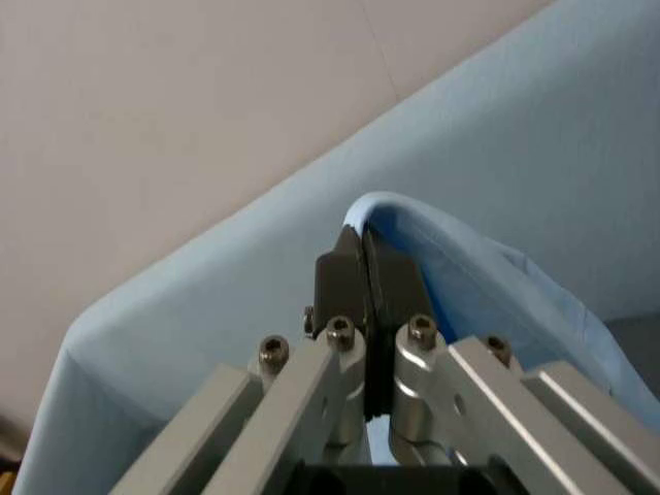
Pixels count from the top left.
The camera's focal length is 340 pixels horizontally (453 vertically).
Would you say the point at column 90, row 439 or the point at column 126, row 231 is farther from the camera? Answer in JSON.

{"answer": "point at column 90, row 439"}

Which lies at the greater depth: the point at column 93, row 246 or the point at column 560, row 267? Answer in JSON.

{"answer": "point at column 93, row 246"}

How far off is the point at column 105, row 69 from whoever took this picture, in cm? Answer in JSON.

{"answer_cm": 67.5}

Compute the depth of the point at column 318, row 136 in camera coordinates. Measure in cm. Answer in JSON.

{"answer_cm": 64.6}

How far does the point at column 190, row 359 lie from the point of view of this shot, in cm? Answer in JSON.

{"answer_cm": 91.6}

